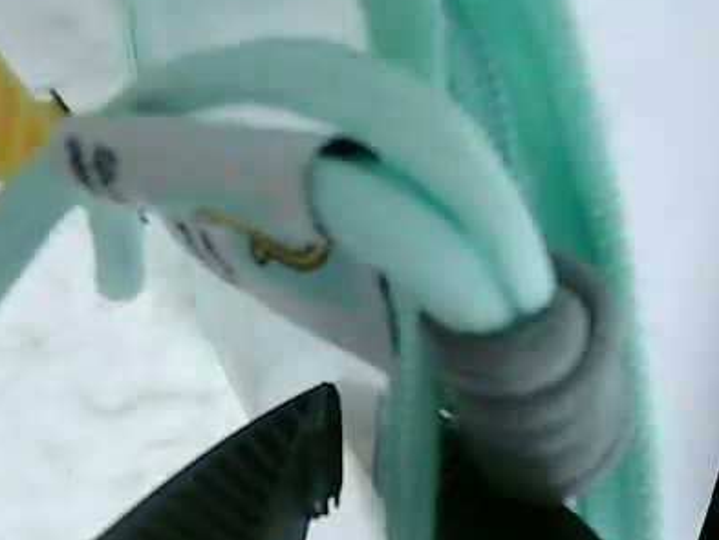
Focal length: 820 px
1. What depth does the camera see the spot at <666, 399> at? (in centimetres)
47.4 centimetres
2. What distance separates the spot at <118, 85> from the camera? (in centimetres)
26.6 centimetres
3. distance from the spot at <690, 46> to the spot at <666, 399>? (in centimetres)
20.0 centimetres
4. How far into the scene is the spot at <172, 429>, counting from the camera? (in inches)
12.2 inches
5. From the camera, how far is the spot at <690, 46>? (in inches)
15.8 inches
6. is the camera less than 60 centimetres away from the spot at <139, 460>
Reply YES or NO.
YES
